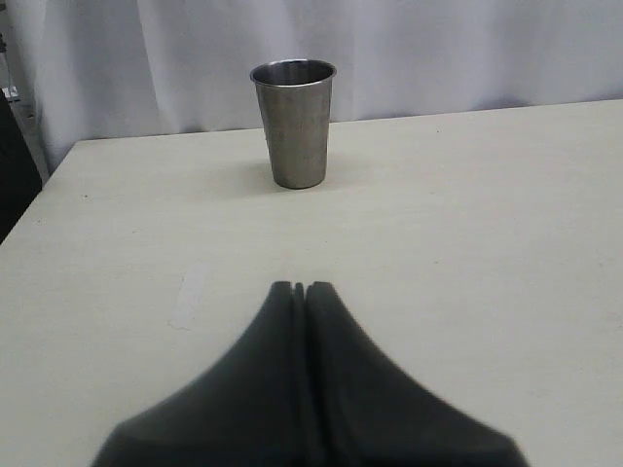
Along the optical axis, the point at [616, 18] is offset behind the point at [334, 203] by 14.7 centimeters.
The picture puts the point at [368, 242] at a depth of 43.6 centimeters.
Between the point at [314, 35] and the point at [300, 130], the one lying at greater depth is the point at [314, 35].
The point at [616, 18] and the point at [368, 242] sit about 50.1 centimeters from each other.
The point at [334, 203] and the point at [314, 35] are 24.5 centimeters apart.
The point at [279, 84] is at a depth of 52.7 centimeters.
